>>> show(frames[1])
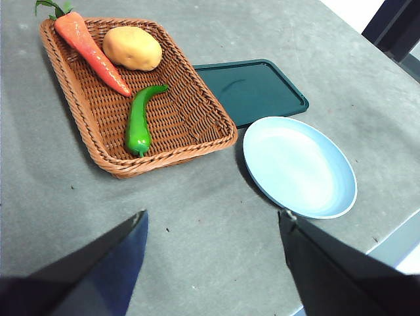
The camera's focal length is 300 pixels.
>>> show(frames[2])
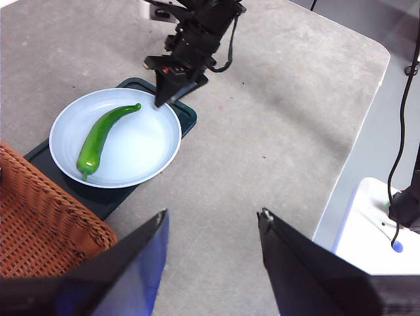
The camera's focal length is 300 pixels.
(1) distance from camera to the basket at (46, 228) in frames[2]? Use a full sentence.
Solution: The distance between the lens and the basket at (46, 228) in frames[2] is 39.7 cm.
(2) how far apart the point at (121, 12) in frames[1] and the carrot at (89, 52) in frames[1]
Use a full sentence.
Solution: The vector from the point at (121, 12) in frames[1] to the carrot at (89, 52) in frames[1] has a length of 24.2 cm.
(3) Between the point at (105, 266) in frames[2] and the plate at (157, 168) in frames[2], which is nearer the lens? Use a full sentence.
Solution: Checking the plate at (157, 168) in frames[2] against the point at (105, 266) in frames[2], the one with less depth is the point at (105, 266) in frames[2].
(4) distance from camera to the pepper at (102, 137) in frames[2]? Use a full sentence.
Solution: The z-distance from the camera to the pepper at (102, 137) in frames[2] is 47.0 cm.
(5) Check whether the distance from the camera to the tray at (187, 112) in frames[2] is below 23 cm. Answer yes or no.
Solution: No
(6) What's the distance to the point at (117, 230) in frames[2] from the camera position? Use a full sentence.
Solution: Looking through the camera, the point at (117, 230) in frames[2] is about 41.9 cm away.
